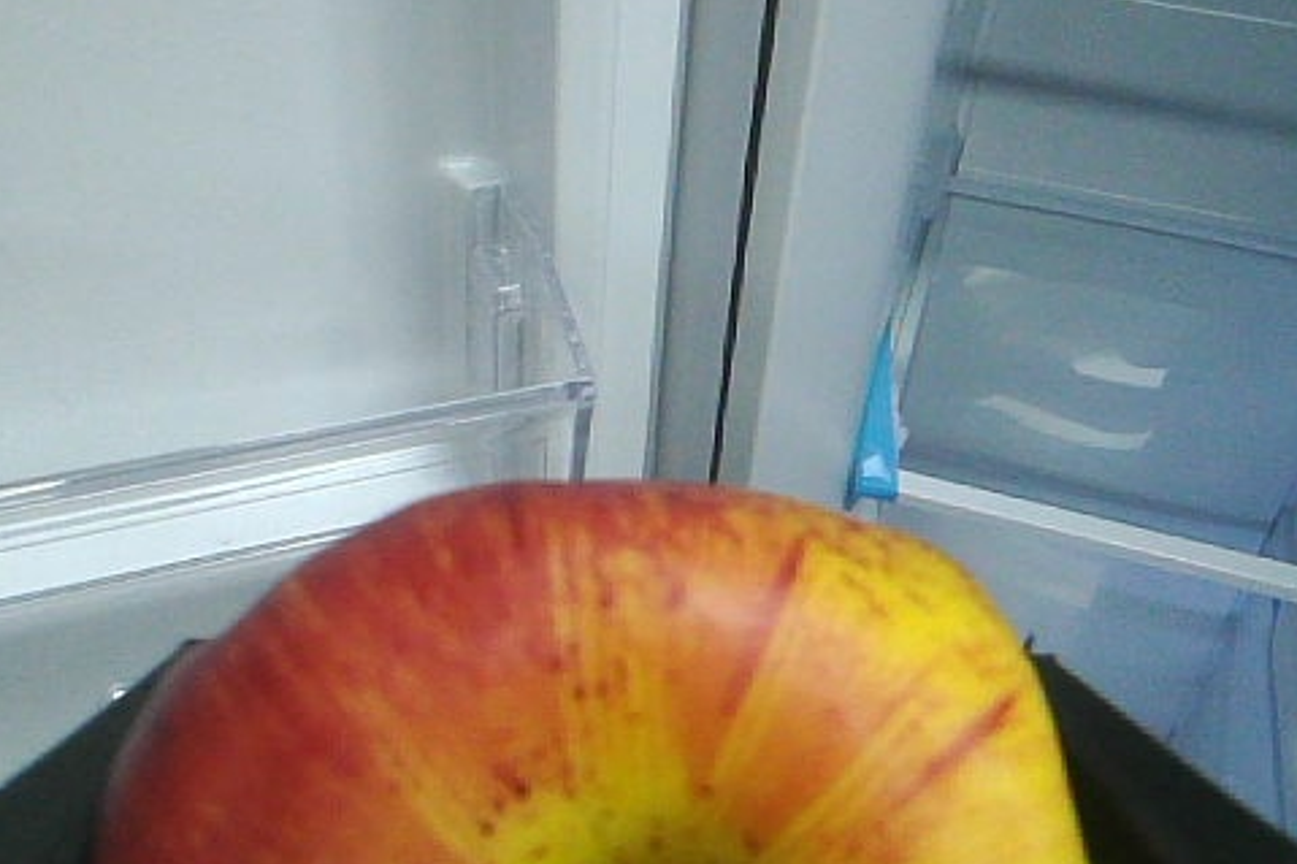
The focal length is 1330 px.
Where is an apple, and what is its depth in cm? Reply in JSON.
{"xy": [583, 792], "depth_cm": 8.2}
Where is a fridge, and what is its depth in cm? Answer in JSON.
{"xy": [662, 142], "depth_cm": 34.0}
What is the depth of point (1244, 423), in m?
0.998
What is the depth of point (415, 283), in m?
0.355
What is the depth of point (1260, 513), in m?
1.035
